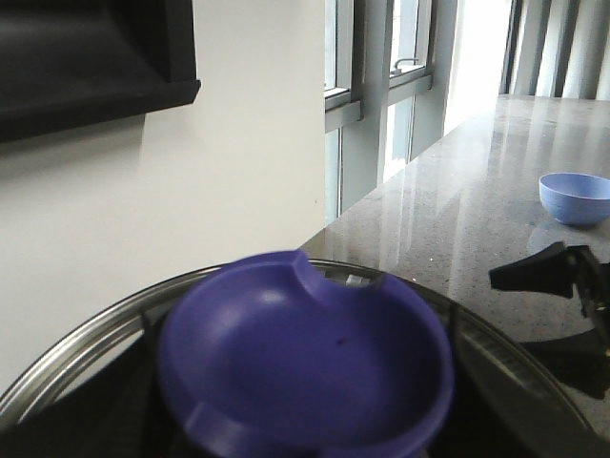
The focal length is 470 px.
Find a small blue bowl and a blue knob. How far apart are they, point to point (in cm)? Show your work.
Small blue bowl: at (575, 197), depth ~ 83.7 cm
Blue knob: at (305, 358), depth ~ 9.0 cm
Gap across the image ~ 47.8 cm
Depth gap = 83.7 - 9.0 = 74.7 cm
Total distance = sqrt(gap across the image**2 + depth gap**2) = sqrt(47.8**2 + 74.7**2) = 88.7 cm
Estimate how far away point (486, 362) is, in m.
0.081
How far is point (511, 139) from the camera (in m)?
1.491
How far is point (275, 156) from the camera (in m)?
0.705
